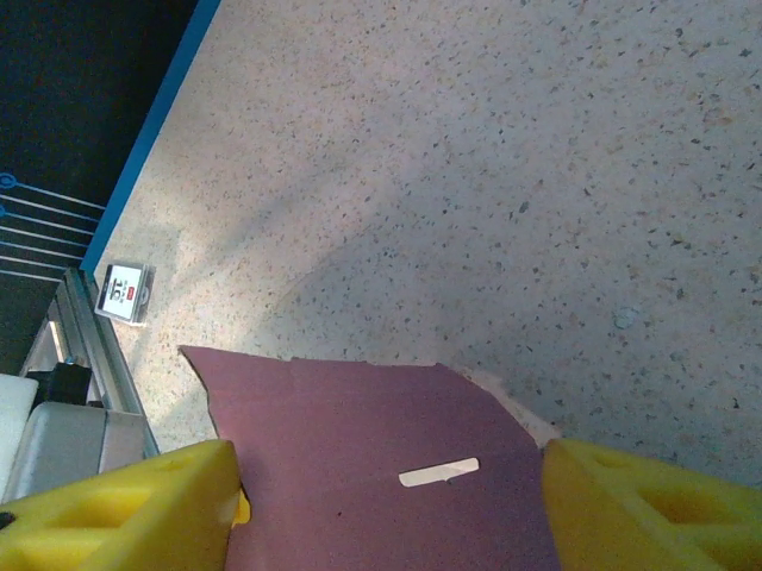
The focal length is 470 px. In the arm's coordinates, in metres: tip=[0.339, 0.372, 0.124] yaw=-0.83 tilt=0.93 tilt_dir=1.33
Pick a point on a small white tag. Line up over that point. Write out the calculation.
Small white tag: pixel (125, 293)
Spot straight below the gripper: (564, 440)
Gap right in the picture ≈ -0.377 m
Gap up in the picture ≈ 0.121 m
Picture right, in the arm's axes = (cos(yaw), sin(yaw)) = (cos(-0.83), sin(-0.83)) = (0.675, -0.738)
Picture up, in the arm's axes = (-sin(yaw), cos(yaw)) = (0.738, 0.675)
Move = gap right · picture right + gap up · picture up = -0.377 · (0.675, -0.738) + 0.121 · (0.738, 0.675) = (-0.165, 0.360) m
New position = tip + move = (0.339, 0.372) + (-0.165, 0.360) = (0.174, 0.732) m
Distance to move = √((-0.165)² + 0.360²) = 0.396 m
Lined up to begin with (within 0.02 m)? 0.396 ≥ 0.02, so no
